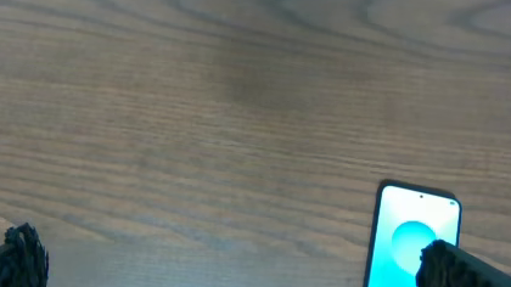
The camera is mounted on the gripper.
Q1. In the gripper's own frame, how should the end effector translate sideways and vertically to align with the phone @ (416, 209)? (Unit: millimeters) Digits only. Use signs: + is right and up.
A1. 165, -152

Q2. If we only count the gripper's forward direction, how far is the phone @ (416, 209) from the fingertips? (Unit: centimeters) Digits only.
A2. 21.5

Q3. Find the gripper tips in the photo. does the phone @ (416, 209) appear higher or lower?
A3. higher

